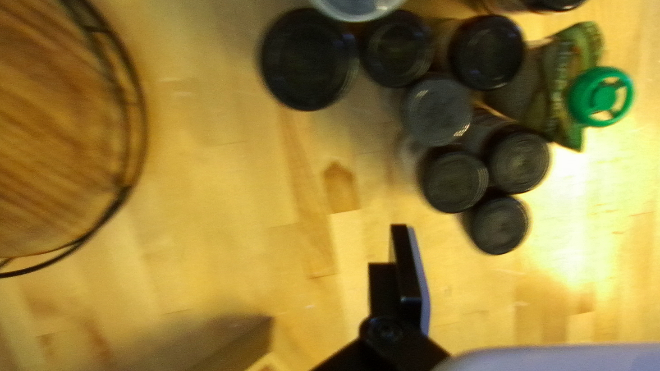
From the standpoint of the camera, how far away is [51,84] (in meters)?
0.36

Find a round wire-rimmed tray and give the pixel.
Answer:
(18, 109)

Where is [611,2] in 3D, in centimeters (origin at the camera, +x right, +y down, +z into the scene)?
(23.0, -14.9, 38.3)

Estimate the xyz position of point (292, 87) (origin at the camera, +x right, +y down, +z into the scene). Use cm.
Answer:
(-2.0, -5.4, 26.7)

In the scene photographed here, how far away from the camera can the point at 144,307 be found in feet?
1.45

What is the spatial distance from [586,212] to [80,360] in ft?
1.64

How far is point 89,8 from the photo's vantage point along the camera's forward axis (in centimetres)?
34.9

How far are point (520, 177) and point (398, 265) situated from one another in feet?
0.71

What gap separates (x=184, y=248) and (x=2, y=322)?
182 millimetres

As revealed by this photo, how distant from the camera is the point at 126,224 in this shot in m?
0.42

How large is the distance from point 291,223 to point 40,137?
0.668ft

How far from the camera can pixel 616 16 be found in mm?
387

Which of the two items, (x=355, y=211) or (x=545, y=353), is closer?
(x=545, y=353)

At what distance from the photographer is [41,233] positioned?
389mm

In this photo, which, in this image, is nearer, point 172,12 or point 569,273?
point 172,12

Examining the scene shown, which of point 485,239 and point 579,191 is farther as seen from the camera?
point 579,191

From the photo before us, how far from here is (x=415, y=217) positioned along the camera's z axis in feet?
1.41

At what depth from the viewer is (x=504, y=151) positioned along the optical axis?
302 mm
